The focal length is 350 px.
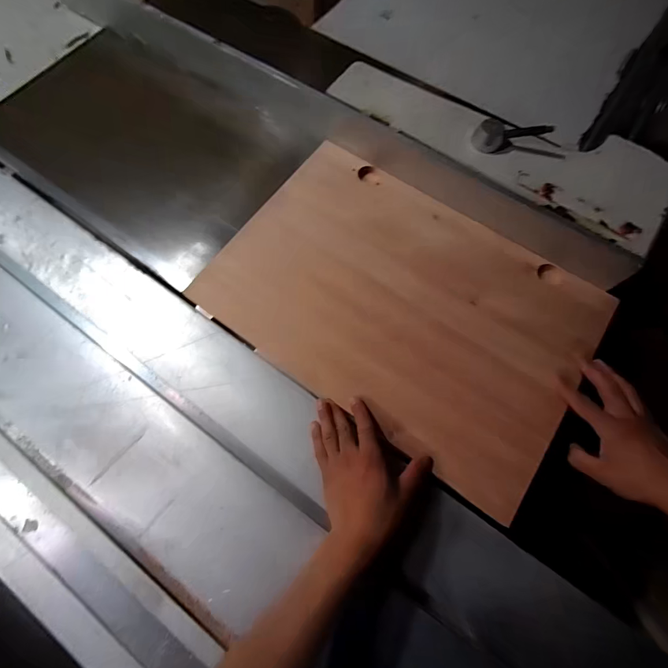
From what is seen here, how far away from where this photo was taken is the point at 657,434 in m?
0.395

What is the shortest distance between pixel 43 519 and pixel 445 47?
3.577ft

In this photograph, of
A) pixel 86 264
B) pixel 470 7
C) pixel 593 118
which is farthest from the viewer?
pixel 470 7

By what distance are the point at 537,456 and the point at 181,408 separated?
470mm

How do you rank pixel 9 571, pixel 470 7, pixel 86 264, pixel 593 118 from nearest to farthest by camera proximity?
pixel 9 571, pixel 86 264, pixel 593 118, pixel 470 7

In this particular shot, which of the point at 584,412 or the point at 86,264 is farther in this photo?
the point at 86,264

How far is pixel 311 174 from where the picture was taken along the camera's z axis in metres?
0.575

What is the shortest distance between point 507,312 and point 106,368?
1.862 feet

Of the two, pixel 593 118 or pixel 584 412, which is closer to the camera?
pixel 584 412

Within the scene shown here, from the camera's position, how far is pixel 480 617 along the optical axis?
41.5 centimetres

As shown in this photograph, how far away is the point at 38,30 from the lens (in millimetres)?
727

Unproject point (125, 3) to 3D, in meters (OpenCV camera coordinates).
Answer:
(-0.407, -0.645, 0.689)

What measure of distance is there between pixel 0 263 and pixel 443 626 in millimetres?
802

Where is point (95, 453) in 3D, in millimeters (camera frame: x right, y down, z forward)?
(-308, 155, 456)

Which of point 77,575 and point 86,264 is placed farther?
point 86,264

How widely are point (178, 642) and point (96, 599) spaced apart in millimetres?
107

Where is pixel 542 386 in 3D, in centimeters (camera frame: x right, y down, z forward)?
(26.5, 6.7, 44.9)

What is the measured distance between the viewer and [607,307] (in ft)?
1.663

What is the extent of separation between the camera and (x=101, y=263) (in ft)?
1.821

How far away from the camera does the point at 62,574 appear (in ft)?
1.344

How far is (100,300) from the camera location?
0.528 metres

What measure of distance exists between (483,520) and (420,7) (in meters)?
0.995

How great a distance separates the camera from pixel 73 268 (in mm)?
550
